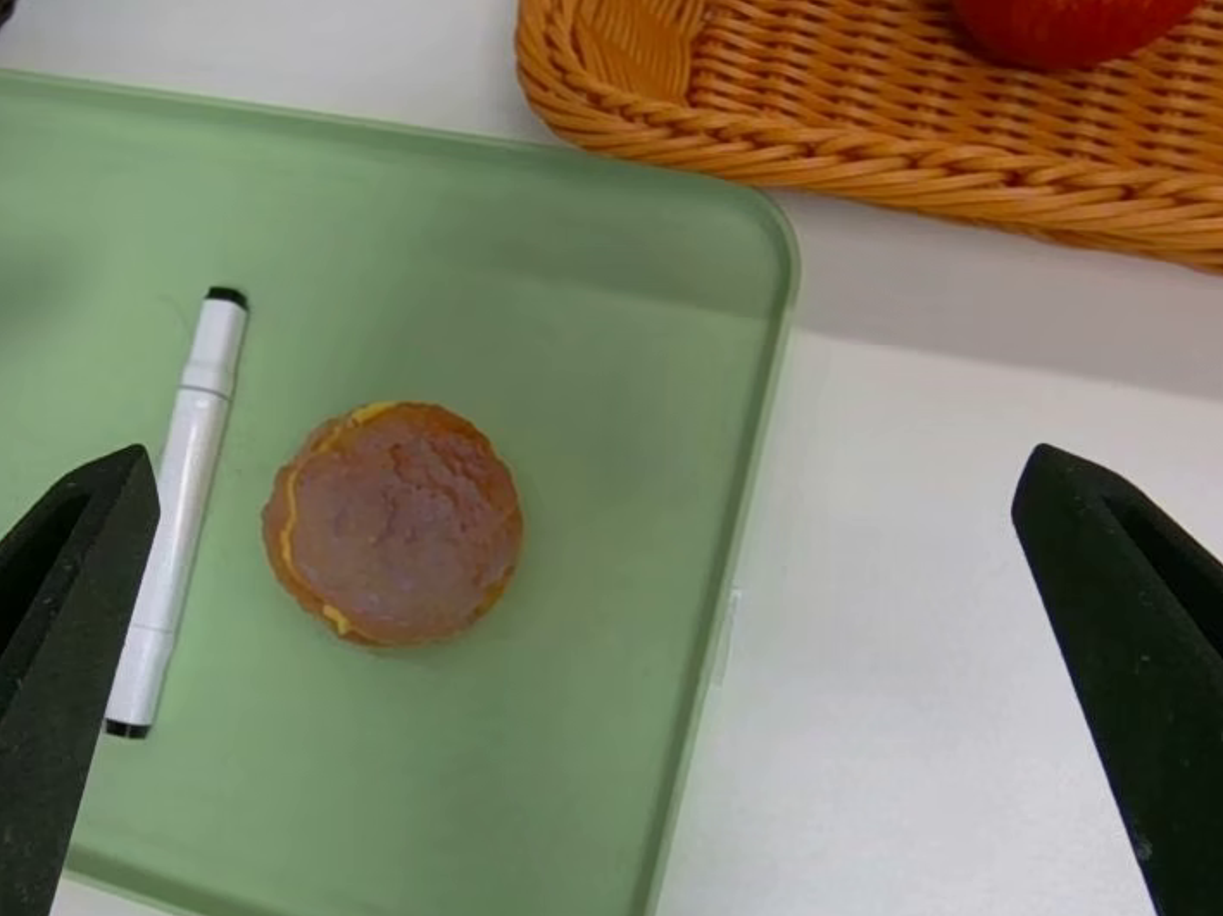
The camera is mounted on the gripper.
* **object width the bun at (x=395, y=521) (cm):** 7.2
